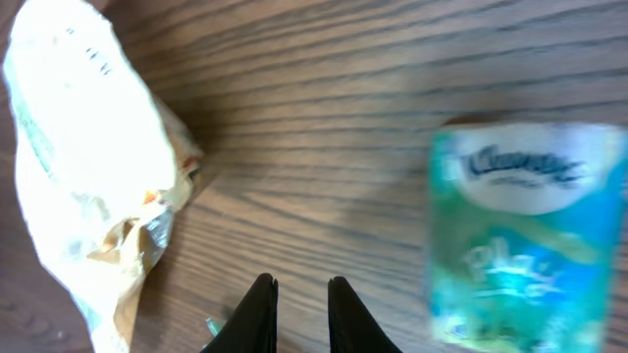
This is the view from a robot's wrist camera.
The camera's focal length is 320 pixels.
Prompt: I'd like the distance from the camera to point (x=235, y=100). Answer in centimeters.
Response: 16.1 centimeters.

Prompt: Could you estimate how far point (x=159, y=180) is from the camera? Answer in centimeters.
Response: Point (x=159, y=180) sits about 12.0 centimeters away.

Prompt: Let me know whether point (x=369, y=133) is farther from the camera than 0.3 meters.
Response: no

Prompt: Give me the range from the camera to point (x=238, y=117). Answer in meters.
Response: About 0.162 meters.

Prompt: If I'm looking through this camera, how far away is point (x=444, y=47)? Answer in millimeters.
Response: Approximately 116 millimeters.

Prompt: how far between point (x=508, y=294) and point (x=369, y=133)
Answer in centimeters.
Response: It comes to 7.5 centimeters.

